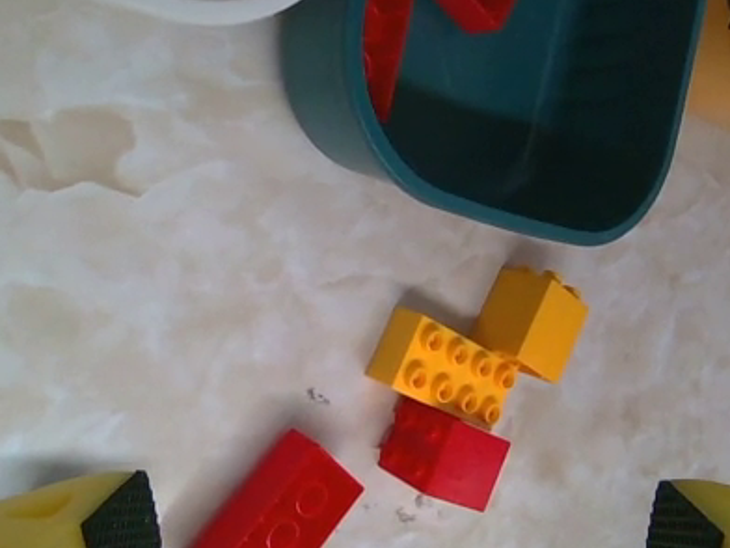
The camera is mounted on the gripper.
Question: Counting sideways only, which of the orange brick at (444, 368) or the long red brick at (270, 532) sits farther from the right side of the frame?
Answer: the long red brick

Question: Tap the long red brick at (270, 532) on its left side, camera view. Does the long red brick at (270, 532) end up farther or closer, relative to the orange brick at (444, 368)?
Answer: closer

